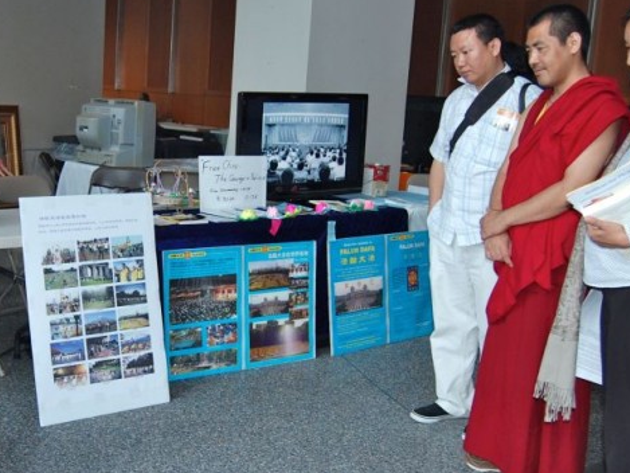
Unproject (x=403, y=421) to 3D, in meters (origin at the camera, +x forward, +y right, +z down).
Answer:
(3.56, 0.37, 0.77)

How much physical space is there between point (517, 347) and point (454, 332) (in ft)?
1.84

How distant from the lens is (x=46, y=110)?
7183 mm

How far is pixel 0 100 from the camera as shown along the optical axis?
6.83 meters

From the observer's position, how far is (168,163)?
5363 mm

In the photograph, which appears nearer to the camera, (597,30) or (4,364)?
(4,364)

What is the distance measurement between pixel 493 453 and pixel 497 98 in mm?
1307

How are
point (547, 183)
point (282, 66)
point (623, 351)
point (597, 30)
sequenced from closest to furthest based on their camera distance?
point (623, 351) < point (547, 183) < point (282, 66) < point (597, 30)

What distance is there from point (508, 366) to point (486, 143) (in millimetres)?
849

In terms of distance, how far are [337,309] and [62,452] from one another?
5.56 ft

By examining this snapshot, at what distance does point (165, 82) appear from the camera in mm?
10706

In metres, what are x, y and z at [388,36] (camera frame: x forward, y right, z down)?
(6.14, 0.52, -1.42)

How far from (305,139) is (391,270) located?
0.82 m

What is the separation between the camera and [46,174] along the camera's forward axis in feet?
22.8

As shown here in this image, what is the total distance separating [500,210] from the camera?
2954 millimetres

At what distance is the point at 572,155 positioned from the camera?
2.71 m

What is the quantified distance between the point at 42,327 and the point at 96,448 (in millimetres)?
492

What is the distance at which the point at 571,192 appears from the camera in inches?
95.7

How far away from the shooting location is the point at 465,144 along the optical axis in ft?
10.8

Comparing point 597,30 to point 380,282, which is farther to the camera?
point 597,30

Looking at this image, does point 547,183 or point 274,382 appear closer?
point 547,183

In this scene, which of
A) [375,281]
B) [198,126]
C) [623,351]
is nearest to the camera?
[623,351]

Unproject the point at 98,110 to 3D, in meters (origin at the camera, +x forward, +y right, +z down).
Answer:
(5.97, -1.55, -0.90)
